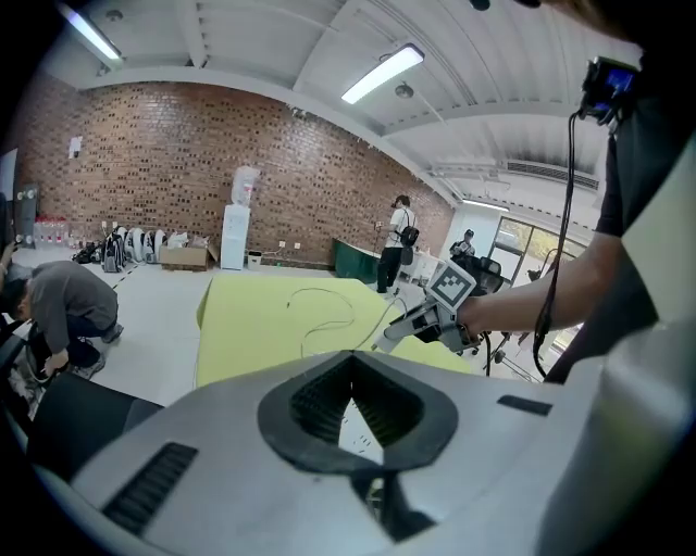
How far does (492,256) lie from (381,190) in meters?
3.816

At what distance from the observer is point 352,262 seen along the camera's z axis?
253.2cm

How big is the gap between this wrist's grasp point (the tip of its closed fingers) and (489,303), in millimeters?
259

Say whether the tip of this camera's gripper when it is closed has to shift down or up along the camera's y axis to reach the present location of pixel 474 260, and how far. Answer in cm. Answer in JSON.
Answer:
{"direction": "up", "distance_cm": 21.8}

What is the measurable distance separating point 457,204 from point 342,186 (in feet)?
13.197

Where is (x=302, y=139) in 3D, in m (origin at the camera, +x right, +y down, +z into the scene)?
(-0.684, -1.972, 1.999)

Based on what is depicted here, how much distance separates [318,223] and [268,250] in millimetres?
936

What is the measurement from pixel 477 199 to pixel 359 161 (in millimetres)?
3821

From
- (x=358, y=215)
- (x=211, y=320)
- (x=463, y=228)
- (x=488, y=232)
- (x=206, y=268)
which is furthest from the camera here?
(x=463, y=228)

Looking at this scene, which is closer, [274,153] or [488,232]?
[274,153]

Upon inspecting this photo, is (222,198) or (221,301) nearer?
(221,301)

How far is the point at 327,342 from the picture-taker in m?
0.358

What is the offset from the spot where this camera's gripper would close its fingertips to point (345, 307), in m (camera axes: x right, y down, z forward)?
(-0.020, 0.064, 0.417)

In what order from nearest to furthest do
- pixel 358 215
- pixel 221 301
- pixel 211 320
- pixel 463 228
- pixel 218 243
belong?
1. pixel 211 320
2. pixel 221 301
3. pixel 218 243
4. pixel 358 215
5. pixel 463 228

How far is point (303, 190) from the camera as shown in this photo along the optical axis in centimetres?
235.2

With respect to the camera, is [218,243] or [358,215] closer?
[218,243]

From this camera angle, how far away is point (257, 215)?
7.073ft

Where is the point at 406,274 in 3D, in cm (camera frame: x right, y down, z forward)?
(142.0, 5.5, 394.7)

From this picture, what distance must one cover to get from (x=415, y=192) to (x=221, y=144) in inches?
151.30

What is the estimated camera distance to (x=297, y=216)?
8.114 ft

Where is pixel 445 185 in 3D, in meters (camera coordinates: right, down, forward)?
(2.630, -2.380, 3.804)

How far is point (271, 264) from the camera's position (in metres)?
2.536

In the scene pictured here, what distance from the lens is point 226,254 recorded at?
1871mm

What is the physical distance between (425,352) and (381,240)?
330.8cm

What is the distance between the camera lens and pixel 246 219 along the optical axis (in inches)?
72.94

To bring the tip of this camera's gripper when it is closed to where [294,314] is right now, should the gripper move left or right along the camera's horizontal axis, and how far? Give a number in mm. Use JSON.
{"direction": "left", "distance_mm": 153}

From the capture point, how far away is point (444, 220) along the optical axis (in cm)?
453.8
